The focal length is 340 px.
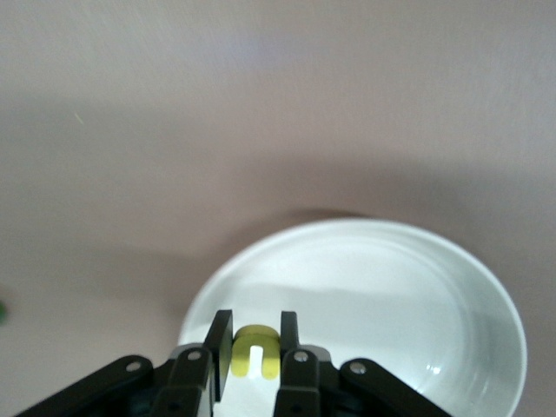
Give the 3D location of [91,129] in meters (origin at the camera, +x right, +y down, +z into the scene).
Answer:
(-0.104, -0.044, 0.183)

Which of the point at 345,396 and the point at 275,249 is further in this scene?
the point at 275,249

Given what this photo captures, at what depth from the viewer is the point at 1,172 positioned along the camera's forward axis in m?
0.193

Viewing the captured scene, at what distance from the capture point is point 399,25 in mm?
162

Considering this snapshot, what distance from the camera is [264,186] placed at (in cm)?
18.8

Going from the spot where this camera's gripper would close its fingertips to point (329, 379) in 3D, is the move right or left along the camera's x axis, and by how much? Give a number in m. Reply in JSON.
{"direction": "right", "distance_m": 0.027}

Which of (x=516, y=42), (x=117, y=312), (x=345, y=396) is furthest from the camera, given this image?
(x=117, y=312)

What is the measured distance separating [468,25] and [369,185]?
90mm

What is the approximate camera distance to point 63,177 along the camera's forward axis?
19.2 cm

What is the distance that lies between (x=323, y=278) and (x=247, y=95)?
0.366 ft

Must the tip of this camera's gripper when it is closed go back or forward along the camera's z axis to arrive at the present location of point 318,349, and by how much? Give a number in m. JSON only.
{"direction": "back", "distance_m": 0.029}

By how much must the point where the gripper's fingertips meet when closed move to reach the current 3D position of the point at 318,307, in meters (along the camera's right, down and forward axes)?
(0.034, -0.001, 0.041)

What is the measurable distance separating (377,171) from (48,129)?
0.600 ft

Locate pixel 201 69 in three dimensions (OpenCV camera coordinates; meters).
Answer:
(-0.041, -0.072, 0.172)

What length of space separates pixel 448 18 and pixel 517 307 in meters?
0.170

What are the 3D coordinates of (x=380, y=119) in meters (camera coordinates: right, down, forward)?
(0.052, -0.047, 0.175)

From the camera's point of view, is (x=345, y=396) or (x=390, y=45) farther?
(x=390, y=45)

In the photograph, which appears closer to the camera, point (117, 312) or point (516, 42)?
point (516, 42)

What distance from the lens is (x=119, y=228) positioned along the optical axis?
200 mm

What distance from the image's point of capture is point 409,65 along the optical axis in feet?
0.548

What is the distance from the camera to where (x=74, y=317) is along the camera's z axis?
219 mm

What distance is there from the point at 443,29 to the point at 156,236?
189 mm

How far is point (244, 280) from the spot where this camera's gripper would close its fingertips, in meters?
0.037

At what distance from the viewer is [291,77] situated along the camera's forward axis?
0.562 feet

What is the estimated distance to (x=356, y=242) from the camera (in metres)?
0.188

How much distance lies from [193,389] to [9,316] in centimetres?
20.2

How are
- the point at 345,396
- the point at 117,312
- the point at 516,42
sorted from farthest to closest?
1. the point at 117,312
2. the point at 516,42
3. the point at 345,396
